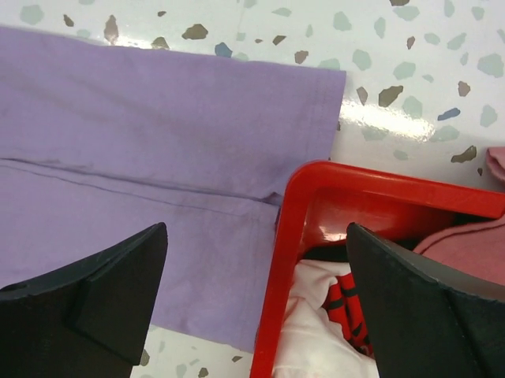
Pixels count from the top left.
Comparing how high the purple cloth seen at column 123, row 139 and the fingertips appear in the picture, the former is higher.
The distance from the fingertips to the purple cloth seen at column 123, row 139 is 16.2 cm.
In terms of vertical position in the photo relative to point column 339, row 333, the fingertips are further up.
